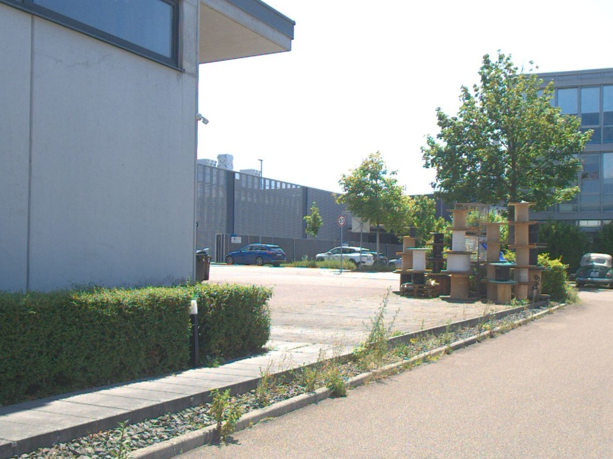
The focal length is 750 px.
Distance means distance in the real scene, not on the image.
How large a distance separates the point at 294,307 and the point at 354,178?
27.3 metres

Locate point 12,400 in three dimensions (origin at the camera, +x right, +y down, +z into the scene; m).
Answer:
(-2.47, 1.37, 6.24)

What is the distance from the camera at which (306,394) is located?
25.7 ft

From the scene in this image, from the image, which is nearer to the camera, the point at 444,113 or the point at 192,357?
the point at 192,357

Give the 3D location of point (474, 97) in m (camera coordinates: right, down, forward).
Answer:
(8.27, -6.21, 37.47)

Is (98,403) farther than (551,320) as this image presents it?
No

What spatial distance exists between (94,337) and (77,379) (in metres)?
0.39

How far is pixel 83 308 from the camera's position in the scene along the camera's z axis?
685 centimetres

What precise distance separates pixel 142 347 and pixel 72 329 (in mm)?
1009

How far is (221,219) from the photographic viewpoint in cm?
7559

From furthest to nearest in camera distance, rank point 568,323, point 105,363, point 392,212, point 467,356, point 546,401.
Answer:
point 392,212
point 568,323
point 467,356
point 546,401
point 105,363

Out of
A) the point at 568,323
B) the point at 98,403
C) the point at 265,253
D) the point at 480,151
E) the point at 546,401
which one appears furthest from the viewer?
the point at 265,253

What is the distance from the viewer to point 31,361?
6.29 metres

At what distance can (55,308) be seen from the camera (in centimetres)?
653

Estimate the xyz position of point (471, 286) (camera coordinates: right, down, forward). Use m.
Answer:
(5.61, 1.83, 25.71)

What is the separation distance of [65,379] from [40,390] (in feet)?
0.82

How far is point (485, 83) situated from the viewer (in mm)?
36239

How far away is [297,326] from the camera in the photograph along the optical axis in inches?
532

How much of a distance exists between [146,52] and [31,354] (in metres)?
4.67

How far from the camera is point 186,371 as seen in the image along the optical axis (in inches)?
327

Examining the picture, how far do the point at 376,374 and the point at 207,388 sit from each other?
2.73m

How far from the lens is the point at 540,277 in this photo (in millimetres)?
24469

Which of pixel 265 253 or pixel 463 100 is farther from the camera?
pixel 265 253
